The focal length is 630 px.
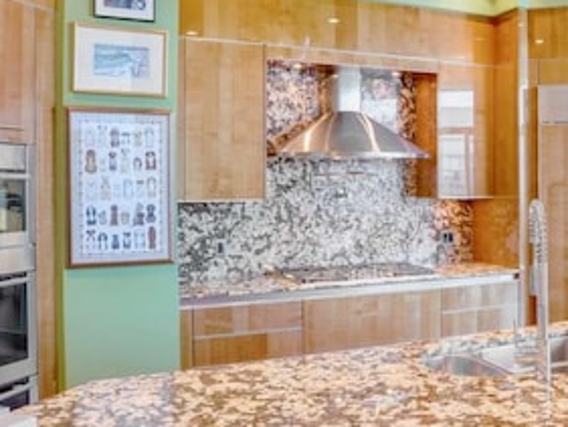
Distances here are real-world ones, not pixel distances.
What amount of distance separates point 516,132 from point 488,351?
2269 mm

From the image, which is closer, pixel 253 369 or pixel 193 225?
pixel 253 369

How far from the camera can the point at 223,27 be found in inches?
142

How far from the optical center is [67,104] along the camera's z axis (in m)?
3.08

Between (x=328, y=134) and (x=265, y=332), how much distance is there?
1201mm

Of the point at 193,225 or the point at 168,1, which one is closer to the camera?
the point at 168,1

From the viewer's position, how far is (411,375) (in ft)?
5.67

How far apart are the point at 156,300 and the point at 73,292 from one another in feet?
1.18

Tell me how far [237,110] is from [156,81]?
22.3 inches

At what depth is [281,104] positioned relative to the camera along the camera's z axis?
4053mm

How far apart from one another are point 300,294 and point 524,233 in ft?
5.01

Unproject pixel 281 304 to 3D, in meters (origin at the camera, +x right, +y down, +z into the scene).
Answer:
(0.01, 0.49, 3.49)

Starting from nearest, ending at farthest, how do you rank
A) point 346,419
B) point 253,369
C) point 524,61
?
point 346,419, point 253,369, point 524,61

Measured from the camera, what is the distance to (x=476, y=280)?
12.6ft

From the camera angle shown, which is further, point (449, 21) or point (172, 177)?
point (449, 21)

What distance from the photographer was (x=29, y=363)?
2994 mm

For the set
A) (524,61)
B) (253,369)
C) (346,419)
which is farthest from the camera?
(524,61)

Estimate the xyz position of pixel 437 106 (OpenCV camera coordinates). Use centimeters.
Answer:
(102, -72, 404)

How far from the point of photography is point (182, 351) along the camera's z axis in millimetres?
3387

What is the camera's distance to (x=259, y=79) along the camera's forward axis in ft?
12.0

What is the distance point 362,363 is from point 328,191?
2.36m

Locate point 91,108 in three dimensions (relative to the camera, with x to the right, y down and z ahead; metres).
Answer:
(-0.85, -0.49, 3.10)

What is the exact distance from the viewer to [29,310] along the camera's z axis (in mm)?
3009
